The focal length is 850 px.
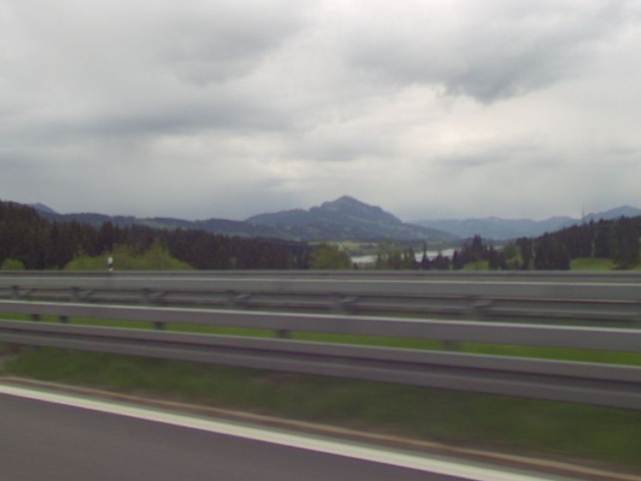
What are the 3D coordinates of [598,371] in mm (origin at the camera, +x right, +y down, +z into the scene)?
(2488, 1143, 7691)

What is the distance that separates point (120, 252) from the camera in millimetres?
47483

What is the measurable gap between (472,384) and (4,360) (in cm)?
727

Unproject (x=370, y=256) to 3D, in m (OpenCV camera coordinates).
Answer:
(2.09, 0.67, 36.31)

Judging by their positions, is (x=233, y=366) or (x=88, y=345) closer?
(x=233, y=366)

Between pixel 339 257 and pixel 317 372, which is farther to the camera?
pixel 339 257

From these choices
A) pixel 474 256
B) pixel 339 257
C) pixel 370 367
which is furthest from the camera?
pixel 339 257

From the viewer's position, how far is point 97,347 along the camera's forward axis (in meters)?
10.3

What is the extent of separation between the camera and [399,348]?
8848mm

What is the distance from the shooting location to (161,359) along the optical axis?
9.44 m

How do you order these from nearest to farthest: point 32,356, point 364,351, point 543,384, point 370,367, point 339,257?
point 543,384
point 370,367
point 364,351
point 32,356
point 339,257

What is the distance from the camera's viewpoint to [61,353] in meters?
10.7

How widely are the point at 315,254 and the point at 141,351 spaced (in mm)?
30203

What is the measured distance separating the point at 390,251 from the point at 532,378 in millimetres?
29476

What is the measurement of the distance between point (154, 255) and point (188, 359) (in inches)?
1521

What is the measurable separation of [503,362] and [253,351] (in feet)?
8.00

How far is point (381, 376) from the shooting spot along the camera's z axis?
748cm

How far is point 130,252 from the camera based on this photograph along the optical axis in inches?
1873

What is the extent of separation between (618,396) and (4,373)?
9.24 m

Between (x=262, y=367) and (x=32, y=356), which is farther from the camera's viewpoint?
(x=32, y=356)

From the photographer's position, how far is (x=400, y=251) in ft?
118

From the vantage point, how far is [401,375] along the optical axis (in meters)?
7.35

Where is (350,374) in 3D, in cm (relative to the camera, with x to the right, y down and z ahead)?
(27, 118, 771)
